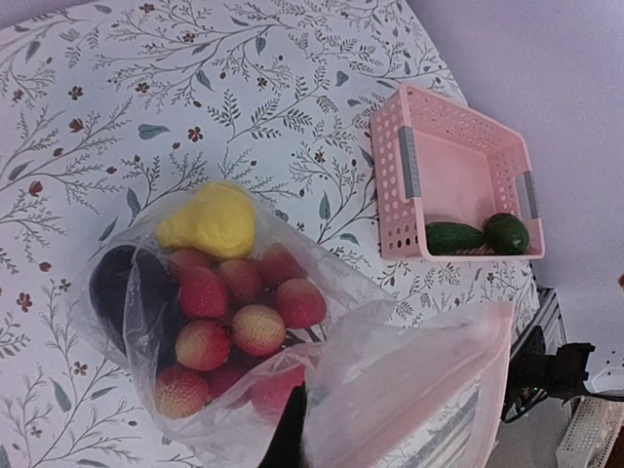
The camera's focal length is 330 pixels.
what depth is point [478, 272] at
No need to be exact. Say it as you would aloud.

Forty-seven centimetres

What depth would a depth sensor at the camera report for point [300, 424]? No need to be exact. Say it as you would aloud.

Seven centimetres

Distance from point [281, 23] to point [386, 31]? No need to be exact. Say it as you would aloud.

Twenty centimetres

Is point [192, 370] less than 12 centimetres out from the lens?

No

